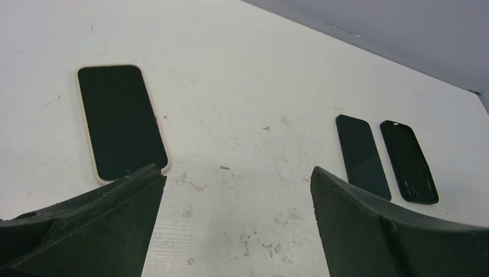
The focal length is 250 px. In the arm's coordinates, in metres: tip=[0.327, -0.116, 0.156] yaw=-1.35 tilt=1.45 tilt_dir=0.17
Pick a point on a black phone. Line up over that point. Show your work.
Black phone: pixel (408, 161)
Where the gripper would land: (188, 224)
Gap right in the picture ≈ 0.366 m
Gap up in the picture ≈ 0.138 m
Picture right, in the arm's axes = (cos(yaw), sin(yaw)) = (cos(-1.35), sin(-1.35)) = (0.219, -0.976)
Picture up, in the arm's axes = (-sin(yaw), cos(yaw)) = (0.976, 0.219)
Move = gap right * picture right + gap up * picture up = 0.366 * (0.219, -0.976) + 0.138 * (0.976, 0.219) = (0.215, -0.327) m
New position = tip + move = (0.327, -0.116) + (0.215, -0.327) = (0.542, -0.443) m
Length of the move = sqrt(0.215^2 + (-0.327)^2) = 0.391 m
Lined up already (within 0.02 m)? 0.391 >= 0.02, so no
